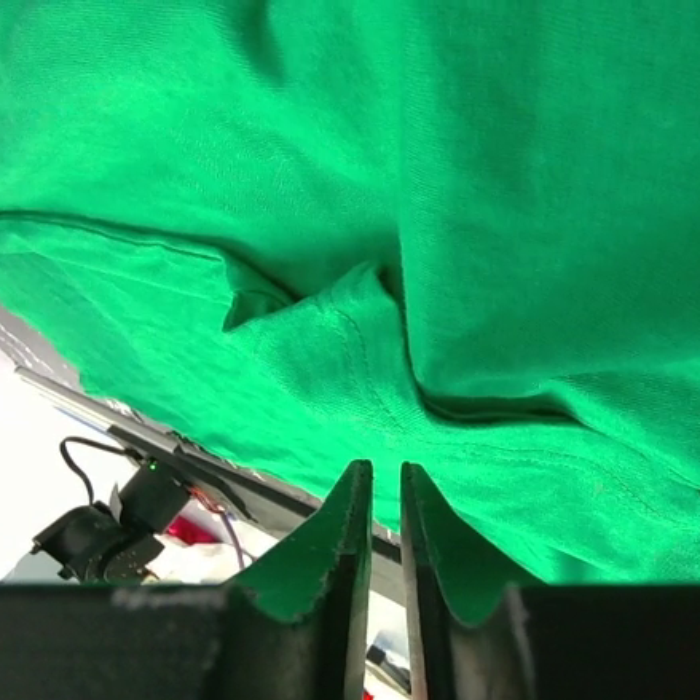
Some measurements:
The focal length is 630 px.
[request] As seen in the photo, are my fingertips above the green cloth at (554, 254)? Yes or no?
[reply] No.
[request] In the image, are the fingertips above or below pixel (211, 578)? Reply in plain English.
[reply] In the image, the fingertips are above pixel (211, 578).
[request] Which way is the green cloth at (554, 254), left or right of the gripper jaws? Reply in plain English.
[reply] The green cloth at (554, 254) lies to the gripper's right.
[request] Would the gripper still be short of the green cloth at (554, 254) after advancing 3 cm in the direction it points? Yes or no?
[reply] no
